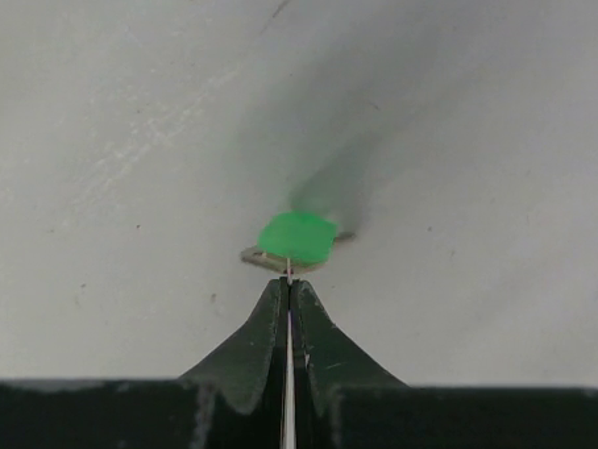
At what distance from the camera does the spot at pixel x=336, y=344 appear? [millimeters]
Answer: Around 94 millimeters.
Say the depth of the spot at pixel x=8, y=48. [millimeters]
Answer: 166 millimeters or so.
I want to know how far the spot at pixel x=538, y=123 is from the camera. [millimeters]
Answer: About 185 millimeters.
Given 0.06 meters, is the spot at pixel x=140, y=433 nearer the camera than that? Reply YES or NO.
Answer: YES.
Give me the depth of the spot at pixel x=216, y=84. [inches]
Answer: 6.9 inches, roughly.
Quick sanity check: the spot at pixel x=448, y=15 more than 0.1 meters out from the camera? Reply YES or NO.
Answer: YES.
